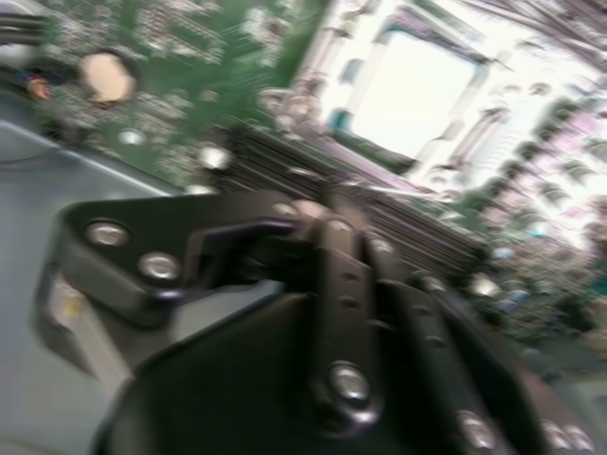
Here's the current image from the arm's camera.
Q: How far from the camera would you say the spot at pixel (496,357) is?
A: About 9.4 cm.
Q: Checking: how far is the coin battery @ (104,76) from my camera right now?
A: About 15.6 cm.
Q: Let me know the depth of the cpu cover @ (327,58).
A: About 14.6 cm.
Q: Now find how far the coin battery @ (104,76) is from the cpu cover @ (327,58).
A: About 9.3 cm.
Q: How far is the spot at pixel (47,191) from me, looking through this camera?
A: About 15.3 cm.
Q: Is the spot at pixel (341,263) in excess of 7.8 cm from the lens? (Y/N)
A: Y.
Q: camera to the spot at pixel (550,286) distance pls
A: About 20.5 cm.
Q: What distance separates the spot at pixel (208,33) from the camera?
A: About 14.9 cm.
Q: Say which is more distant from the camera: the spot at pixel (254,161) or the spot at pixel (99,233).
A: The spot at pixel (254,161).
